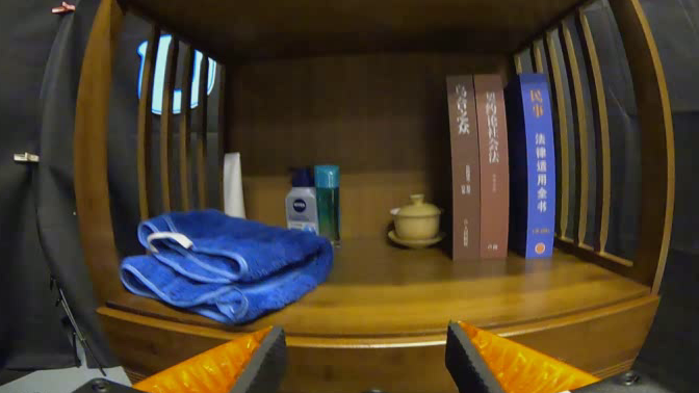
How far off is the folded blue towel at pixel [227, 263] from whoever took this picture in inches? Format: JSON Answer: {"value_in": 11.3}
Camera-to-drawer at pixel [370, 372] range in inches? Format: JSON Answer: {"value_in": 9.0}
Which sits closer to the camera, the small lidded cup at pixel [417, 218] or the surface at [102, 258], in this frame? Format: JSON Answer: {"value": "surface at [102, 258]"}
what depth is the wooden cabinet at pixel [370, 112] at
I need it in inches. Format: JSON Answer: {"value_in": 22.4}
Which sits in front relative to the camera, the surface at [514, 30] or the surface at [219, 337]? Format: JSON Answer: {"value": "surface at [219, 337]"}
I need to know: is the surface at [368, 177] nearer the camera than the surface at [494, 299] is? Format: JSON Answer: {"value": false}
17 inches: is the surface at [618, 340] farther than that from the camera? Format: JSON Answer: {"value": false}
